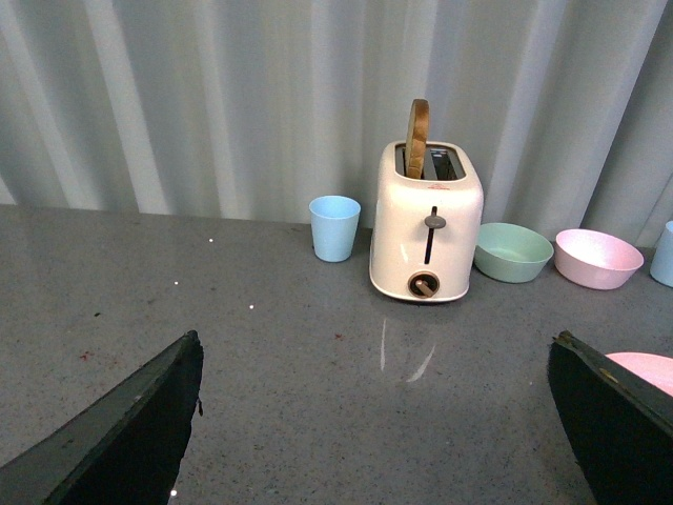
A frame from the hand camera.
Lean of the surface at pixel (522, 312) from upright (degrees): 90°
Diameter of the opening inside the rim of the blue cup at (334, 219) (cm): 7 cm
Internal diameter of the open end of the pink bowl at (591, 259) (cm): 12 cm
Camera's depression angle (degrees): 31°
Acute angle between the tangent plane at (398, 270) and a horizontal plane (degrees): 90°
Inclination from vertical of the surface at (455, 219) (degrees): 8°
